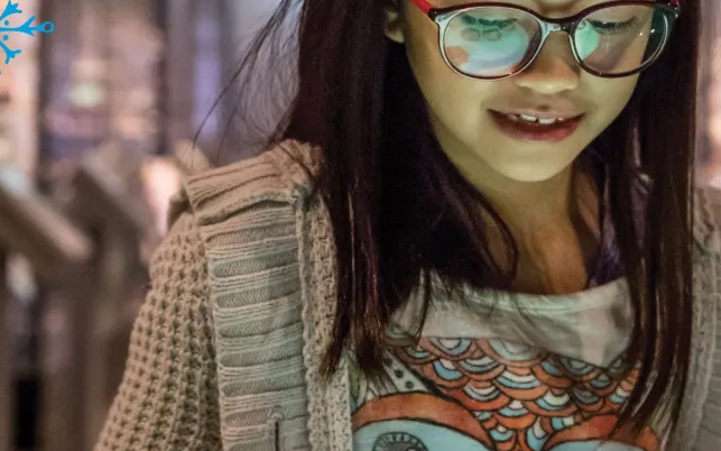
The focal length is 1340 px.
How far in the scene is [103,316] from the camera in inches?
64.7

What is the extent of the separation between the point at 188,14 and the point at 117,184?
31 centimetres

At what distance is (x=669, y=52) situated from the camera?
2.73 feet

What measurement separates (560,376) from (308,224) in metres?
0.19

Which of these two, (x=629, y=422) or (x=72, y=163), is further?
(x=72, y=163)

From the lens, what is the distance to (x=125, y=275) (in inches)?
65.6

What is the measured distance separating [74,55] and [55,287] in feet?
1.67

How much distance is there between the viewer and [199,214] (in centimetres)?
83

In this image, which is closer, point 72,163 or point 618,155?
point 618,155

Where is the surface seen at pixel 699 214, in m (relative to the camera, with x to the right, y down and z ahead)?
(0.23, -0.01, 0.89)

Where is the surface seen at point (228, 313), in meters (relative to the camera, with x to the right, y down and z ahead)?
(-0.08, 0.05, 0.81)

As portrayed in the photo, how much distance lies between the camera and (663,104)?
2.79 ft

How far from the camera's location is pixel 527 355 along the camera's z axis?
848mm

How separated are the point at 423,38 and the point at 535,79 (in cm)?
8

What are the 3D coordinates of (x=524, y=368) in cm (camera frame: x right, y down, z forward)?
(10, 9, 84)

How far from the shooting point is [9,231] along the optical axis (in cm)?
151

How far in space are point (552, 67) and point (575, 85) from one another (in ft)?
0.06

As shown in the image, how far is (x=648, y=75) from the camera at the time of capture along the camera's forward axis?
2.79 ft

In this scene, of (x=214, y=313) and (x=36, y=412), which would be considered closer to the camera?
(x=214, y=313)

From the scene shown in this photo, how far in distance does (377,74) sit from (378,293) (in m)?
0.13

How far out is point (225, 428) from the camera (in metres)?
0.81
